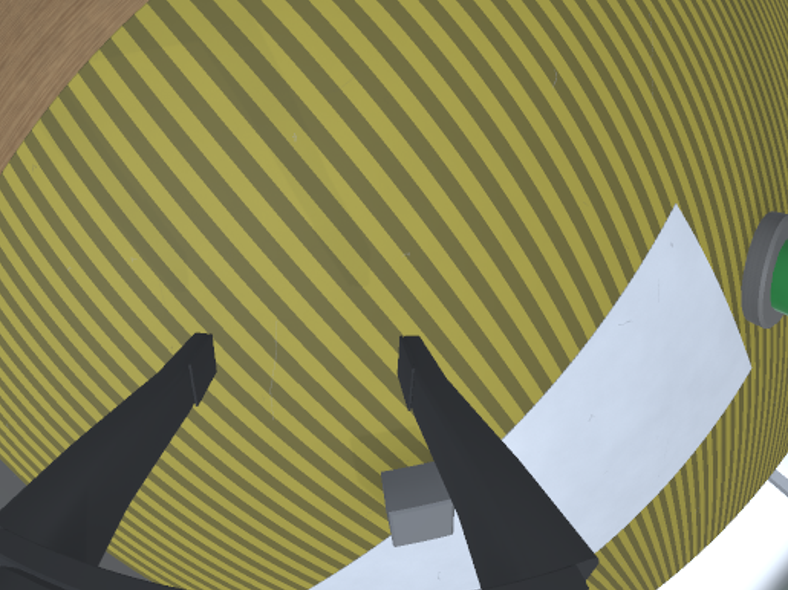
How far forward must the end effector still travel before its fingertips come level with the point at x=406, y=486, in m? 0.013 metres
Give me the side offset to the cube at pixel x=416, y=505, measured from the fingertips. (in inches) 1.9 inches right
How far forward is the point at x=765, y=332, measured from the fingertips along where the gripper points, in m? 0.041 metres
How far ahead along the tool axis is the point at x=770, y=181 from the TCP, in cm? 3.9 centimetres
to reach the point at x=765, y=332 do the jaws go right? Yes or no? Yes
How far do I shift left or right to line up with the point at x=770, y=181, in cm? 33.7 centimetres right
